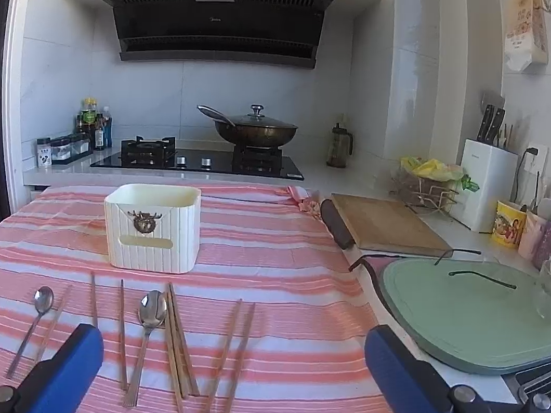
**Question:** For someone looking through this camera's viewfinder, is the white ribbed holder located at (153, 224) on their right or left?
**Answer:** Left

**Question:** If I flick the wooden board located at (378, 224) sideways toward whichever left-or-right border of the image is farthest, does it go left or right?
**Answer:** Left

